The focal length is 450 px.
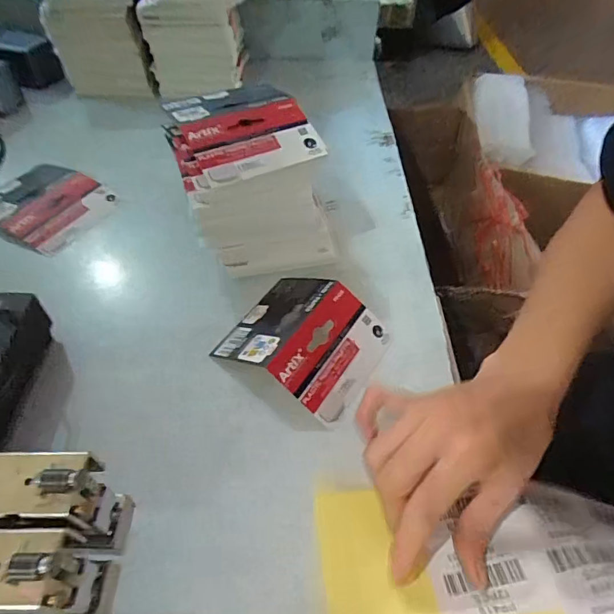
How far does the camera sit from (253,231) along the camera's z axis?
384 mm

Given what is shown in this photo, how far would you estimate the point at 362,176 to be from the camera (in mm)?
505

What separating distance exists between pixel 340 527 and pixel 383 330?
151mm

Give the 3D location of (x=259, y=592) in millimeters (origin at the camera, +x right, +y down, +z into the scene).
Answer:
(-27, 162, 257)

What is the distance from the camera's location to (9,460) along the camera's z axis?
0.184 m

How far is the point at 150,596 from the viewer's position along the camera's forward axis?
254 mm

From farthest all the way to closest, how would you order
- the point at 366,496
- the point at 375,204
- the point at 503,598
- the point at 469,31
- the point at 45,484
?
the point at 469,31, the point at 375,204, the point at 366,496, the point at 503,598, the point at 45,484

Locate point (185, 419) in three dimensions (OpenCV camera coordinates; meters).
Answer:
(-0.087, 0.080, 0.325)

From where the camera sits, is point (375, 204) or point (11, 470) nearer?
point (11, 470)

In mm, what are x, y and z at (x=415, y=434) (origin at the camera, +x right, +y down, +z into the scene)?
(63, 74, 263)

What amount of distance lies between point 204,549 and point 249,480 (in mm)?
47

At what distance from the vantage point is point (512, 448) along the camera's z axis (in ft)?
0.827

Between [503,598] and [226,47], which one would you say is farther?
[226,47]

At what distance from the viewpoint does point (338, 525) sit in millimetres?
278

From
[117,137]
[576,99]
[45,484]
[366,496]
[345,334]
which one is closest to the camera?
[45,484]

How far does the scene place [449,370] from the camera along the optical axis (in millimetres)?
348

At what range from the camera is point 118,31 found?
1.881ft

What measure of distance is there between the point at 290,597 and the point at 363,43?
0.756 m

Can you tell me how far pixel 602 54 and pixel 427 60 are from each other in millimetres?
1213

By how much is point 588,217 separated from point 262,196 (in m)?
0.249

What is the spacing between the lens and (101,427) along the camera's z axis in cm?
31.3

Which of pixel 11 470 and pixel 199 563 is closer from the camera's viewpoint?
pixel 11 470

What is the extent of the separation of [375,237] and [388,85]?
193.1 cm
